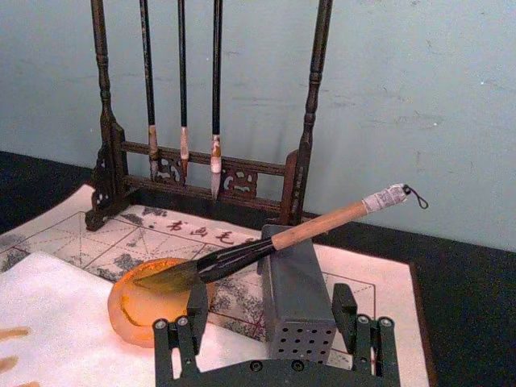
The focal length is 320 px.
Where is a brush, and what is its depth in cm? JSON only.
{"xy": [218, 265], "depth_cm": 28.0}
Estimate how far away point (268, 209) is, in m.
0.382
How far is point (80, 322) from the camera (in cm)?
27.7
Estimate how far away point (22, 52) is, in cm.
56.4
